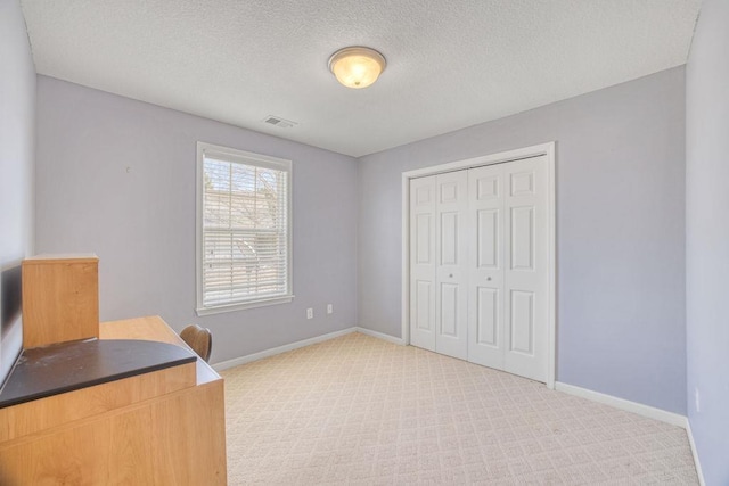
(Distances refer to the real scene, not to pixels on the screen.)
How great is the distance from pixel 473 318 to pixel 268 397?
2.13 meters

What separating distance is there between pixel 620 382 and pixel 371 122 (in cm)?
306

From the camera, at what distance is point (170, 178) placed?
2.90 m

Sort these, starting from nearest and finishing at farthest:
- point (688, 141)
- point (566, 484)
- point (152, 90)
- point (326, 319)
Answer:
point (566, 484)
point (688, 141)
point (152, 90)
point (326, 319)

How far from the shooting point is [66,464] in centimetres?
99

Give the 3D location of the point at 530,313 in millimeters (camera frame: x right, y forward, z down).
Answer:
(1538, 2988, 656)

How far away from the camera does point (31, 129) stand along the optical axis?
208 cm

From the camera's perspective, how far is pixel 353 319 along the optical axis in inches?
178

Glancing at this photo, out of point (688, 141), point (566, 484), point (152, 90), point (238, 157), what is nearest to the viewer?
point (566, 484)

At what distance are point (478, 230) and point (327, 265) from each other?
1927mm

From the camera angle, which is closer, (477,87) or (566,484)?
(566,484)

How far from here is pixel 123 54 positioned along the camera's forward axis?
2068 millimetres

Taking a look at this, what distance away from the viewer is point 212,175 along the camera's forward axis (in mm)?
3180

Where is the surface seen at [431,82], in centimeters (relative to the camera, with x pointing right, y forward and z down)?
(51, 244, -122)

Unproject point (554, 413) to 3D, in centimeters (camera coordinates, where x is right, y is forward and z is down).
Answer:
(140, 238, 127)

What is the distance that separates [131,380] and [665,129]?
3.41 metres

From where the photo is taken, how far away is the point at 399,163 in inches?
159

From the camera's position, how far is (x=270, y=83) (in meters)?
2.45

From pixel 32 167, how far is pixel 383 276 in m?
3.36

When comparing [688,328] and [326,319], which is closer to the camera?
[688,328]

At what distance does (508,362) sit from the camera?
3119 mm

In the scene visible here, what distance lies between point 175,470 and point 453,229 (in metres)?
3.07

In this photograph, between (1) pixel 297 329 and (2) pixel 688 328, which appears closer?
(2) pixel 688 328
